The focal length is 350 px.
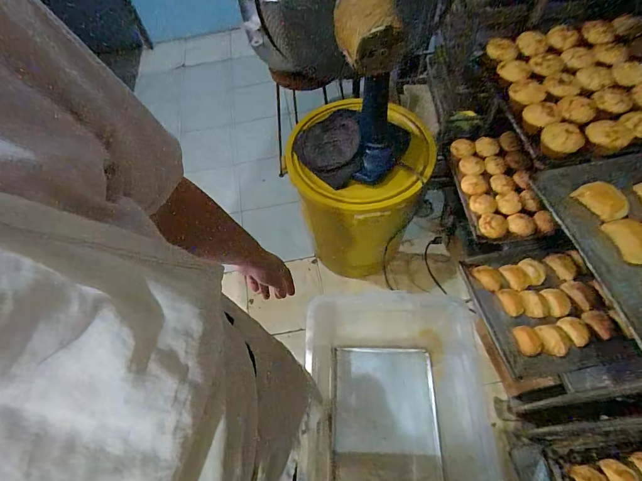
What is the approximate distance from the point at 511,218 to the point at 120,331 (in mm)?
936

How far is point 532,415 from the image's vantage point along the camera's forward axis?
101.7cm

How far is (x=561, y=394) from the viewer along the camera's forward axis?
863mm

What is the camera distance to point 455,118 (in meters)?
1.155

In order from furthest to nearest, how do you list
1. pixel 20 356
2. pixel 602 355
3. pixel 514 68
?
1. pixel 602 355
2. pixel 514 68
3. pixel 20 356

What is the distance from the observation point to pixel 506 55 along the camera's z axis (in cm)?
75.8

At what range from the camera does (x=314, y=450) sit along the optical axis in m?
1.125

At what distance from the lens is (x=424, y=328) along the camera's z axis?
43.91 inches

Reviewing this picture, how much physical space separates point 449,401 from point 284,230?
0.994 meters

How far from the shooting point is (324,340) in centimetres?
125.7

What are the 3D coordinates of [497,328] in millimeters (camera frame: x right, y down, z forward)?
(473, 236, 940)

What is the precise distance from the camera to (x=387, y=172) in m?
1.007

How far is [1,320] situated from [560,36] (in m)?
1.022

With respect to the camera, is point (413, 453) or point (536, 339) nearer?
point (536, 339)

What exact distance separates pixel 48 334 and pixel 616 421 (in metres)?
1.055

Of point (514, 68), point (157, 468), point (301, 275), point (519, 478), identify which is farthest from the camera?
point (301, 275)

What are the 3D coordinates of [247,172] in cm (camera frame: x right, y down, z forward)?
(-35.3, -32.6, 169.4)

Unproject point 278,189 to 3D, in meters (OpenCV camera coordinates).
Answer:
(-0.201, -0.240, 1.665)

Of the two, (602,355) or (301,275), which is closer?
(602,355)

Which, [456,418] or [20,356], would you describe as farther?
[456,418]

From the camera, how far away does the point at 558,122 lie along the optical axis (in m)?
0.646

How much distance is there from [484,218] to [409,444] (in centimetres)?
74.1

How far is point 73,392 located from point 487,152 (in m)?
1.081
